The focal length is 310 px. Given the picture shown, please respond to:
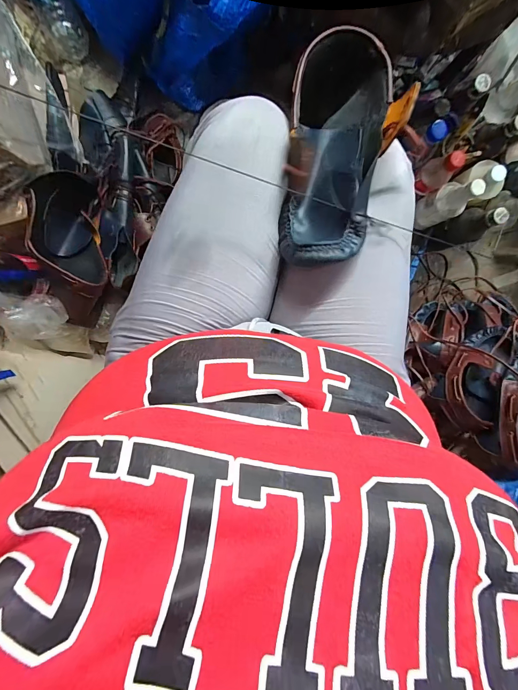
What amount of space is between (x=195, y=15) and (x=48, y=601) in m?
0.689

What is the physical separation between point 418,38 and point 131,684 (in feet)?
2.202

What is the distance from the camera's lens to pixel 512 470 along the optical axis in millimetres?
490

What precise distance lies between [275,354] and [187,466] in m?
0.107

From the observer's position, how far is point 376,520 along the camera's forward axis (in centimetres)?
13.2

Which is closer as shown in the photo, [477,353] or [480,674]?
[480,674]

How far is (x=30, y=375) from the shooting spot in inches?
20.45

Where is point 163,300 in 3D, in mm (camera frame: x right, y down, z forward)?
(-94, -44, 306)

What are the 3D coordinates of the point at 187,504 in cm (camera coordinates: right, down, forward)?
(-2.9, 6.4, 12.5)

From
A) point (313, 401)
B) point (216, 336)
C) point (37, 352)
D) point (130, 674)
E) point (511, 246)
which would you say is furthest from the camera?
point (511, 246)

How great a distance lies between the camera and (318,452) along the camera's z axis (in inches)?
6.11

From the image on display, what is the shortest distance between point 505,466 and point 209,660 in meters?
0.570

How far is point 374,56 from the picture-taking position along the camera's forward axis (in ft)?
1.016

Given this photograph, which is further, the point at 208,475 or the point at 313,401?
the point at 313,401

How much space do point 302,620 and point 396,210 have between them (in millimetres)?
335

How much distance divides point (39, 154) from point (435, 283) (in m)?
0.838

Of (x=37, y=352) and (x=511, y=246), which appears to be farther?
(x=511, y=246)

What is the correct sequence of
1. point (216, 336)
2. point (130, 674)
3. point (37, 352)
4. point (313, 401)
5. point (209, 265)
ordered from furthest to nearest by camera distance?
point (37, 352)
point (209, 265)
point (216, 336)
point (313, 401)
point (130, 674)

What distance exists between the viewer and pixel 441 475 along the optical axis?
157mm

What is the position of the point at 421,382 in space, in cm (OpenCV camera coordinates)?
(34.1, 7.8, 65.3)

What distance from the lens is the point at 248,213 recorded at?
0.300 meters

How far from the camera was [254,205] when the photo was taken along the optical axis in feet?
0.986

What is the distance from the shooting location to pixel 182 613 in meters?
0.108
